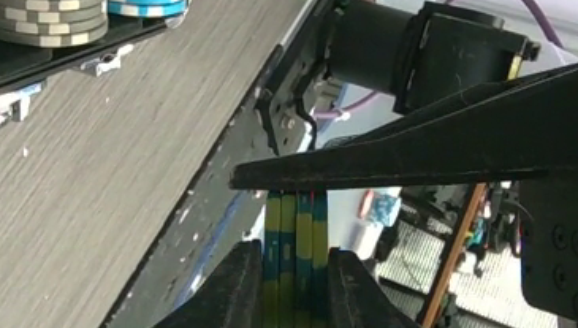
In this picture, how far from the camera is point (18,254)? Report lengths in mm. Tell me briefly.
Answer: Approximately 283 mm.
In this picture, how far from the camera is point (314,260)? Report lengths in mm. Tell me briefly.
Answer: Approximately 138 mm.
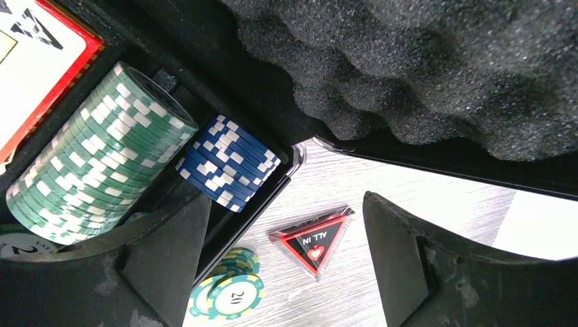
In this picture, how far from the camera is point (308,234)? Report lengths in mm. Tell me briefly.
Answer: Approximately 225 mm.
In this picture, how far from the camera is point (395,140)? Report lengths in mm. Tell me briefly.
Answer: Approximately 121 mm.
